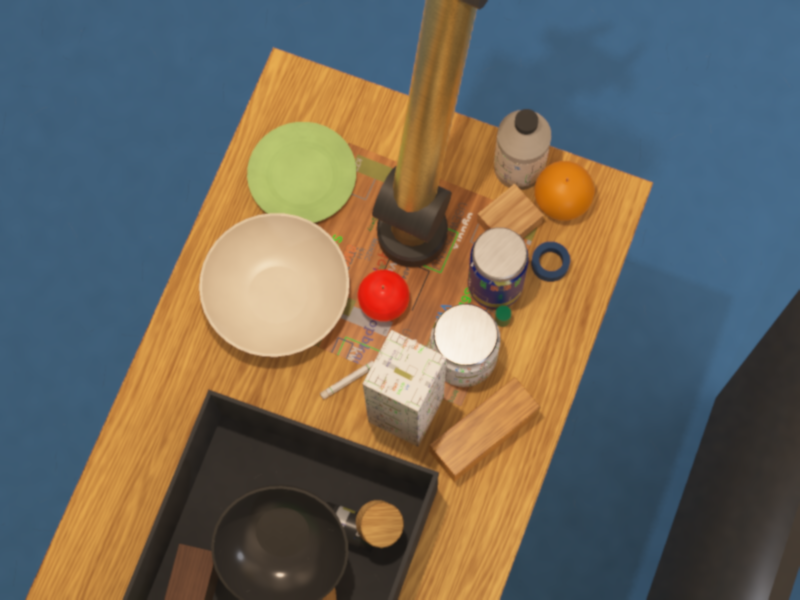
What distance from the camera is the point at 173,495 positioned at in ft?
6.496

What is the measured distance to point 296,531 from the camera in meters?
1.990

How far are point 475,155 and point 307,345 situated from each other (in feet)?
1.180

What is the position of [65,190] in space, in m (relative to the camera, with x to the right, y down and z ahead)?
(-0.655, -0.214, 3.189)

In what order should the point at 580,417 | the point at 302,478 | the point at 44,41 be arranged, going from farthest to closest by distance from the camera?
1. the point at 44,41
2. the point at 580,417
3. the point at 302,478

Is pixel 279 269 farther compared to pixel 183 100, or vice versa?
pixel 183 100

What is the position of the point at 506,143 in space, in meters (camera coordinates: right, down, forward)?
(0.136, -0.200, 2.079)

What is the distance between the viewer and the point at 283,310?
7.021 feet

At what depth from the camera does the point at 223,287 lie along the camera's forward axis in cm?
213.7

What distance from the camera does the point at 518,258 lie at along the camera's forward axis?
2.022 m

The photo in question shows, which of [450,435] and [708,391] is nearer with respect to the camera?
[450,435]

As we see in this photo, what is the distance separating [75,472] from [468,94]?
41.72 inches

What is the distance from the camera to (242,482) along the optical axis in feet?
6.818

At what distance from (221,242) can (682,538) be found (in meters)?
1.036

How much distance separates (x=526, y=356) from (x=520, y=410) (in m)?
0.094

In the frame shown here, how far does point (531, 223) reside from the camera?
2.140 m

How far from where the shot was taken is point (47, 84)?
10.674 ft
